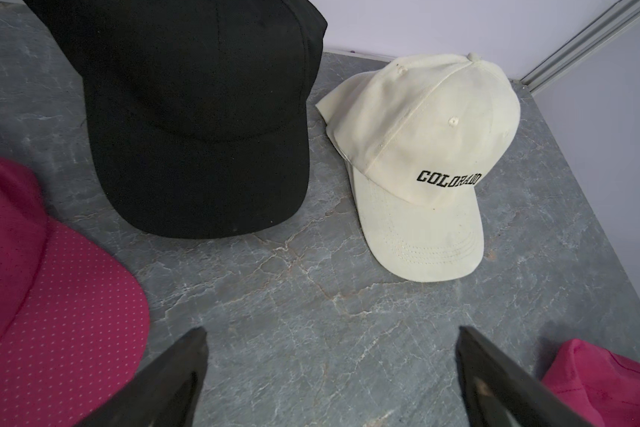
<question>If the robot grabbed at the view's centre and missed the brim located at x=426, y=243, on which side of the brim did that attempt land, left or right?</question>
<answer>Left</answer>
<question>Which side of the hot pink fabric cap located at x=56, y=321 is the midpoint between the brim and the hot pink fabric cap located at x=56, y=321, left or right?</question>
<answer>Right</answer>
<question>In a top-to-bottom list of what's in the photo, would the hot pink fabric cap located at x=56, y=321 be placed after the black cap located at x=194, y=55?</question>
<answer>Yes</answer>
<question>Would rotating the camera to the right push the black cap located at x=194, y=55 further from the centre of view?</question>
<answer>Yes</answer>
<question>If the black cap located at x=194, y=55 is ranked as more distant from the camera than the brim, is that ranking correct or wrong?</question>
<answer>Wrong</answer>
<question>If this image were a map with north pointing down, which of the black cap located at x=194, y=55 or the brim would lie further north?</question>
<answer>The brim</answer>
